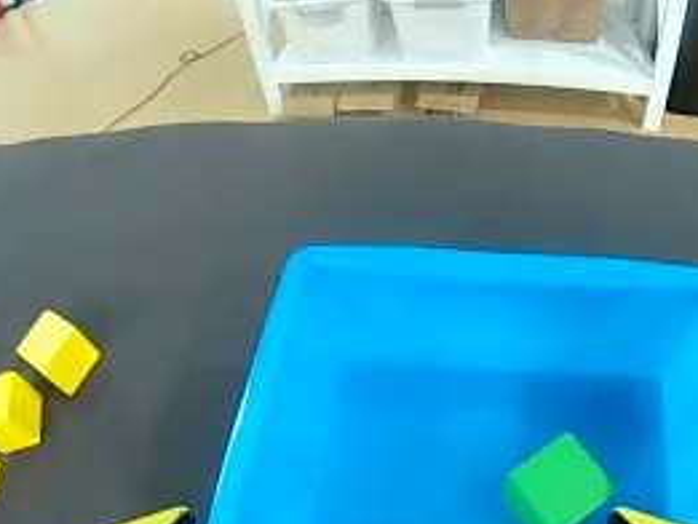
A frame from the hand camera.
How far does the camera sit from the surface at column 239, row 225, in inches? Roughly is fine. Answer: 13 inches.
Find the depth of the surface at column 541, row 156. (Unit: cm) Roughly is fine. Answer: 34 centimetres.
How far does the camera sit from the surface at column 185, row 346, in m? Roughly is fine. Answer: 0.29 metres.
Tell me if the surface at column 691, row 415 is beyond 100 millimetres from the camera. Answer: Yes.
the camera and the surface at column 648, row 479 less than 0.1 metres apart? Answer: No.
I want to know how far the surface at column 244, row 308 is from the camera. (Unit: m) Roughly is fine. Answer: 0.30 metres.
